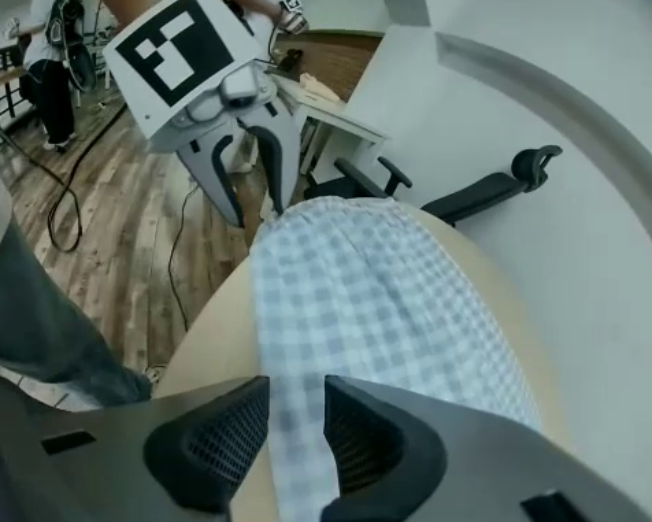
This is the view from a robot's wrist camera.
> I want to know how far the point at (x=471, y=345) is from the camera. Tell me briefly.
It's 225 millimeters away.
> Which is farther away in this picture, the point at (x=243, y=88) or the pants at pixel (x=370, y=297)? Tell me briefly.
The more distant is the pants at pixel (x=370, y=297).
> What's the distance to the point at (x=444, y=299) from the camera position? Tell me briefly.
I'd say 255 millimeters.
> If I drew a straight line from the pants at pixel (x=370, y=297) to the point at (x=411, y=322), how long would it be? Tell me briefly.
Straight line: 50 millimeters.
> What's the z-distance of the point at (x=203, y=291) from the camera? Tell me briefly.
I'd say 818 millimeters.
